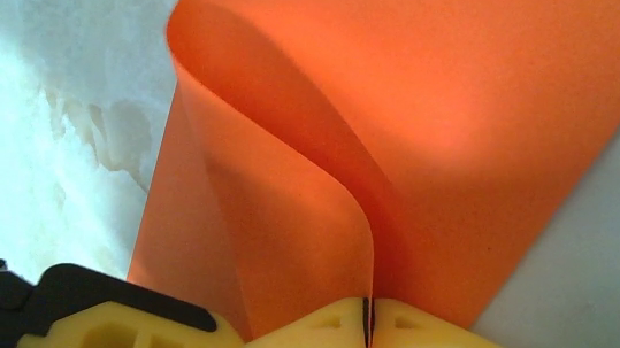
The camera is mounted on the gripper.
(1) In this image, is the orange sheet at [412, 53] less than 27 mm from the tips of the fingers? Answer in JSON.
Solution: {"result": false}
